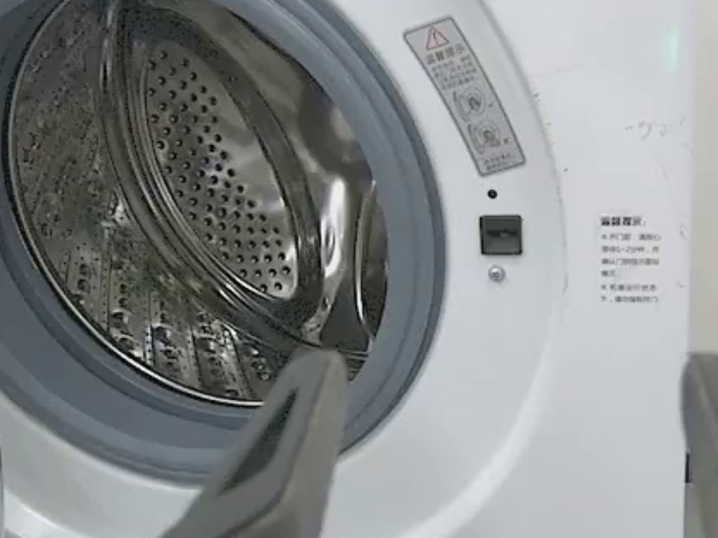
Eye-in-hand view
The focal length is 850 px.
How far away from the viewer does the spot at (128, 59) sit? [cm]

roughly 89.7cm

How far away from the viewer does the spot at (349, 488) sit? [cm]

roughly 53.0cm

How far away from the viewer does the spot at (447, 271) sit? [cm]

roughly 46.8cm

